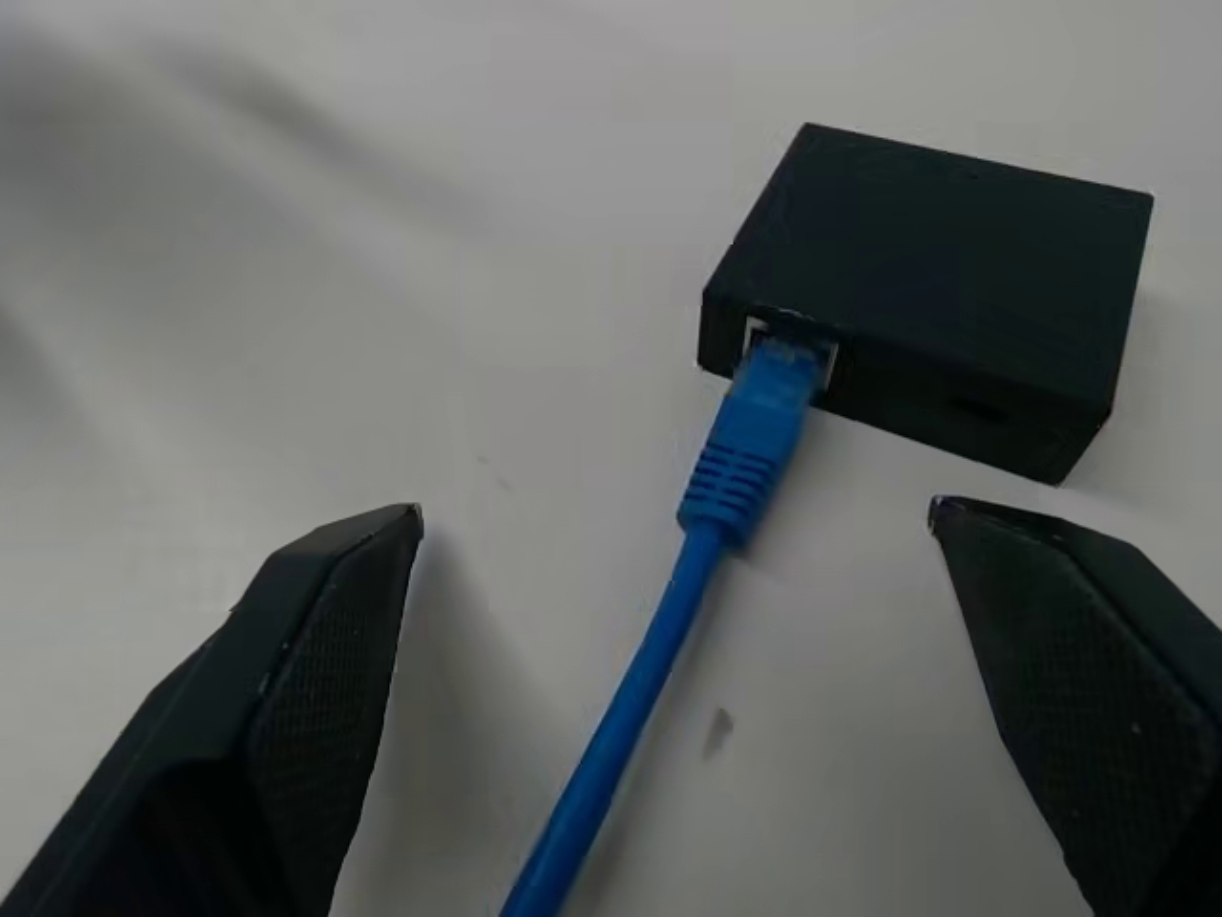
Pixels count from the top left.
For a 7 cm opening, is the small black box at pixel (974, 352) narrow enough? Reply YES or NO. YES
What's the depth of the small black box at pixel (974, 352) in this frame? Roughly 10 cm.
